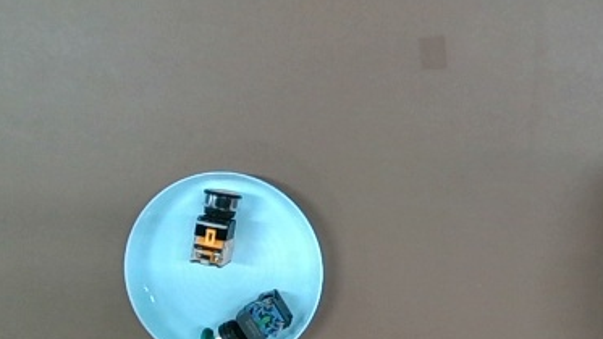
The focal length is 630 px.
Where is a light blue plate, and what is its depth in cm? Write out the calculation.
Pixel: (181, 296)
Opposite edges: (125, 271), (322, 271)
Apparent size = 322 - 125 = 197 px
Physical size ~ 18.2 cm
Depth = focal length * physical size / apparent size = 630 * 18.2 / 197 = 58.2 cm
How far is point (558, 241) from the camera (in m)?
0.58
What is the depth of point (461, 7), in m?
0.57
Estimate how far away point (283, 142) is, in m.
0.58
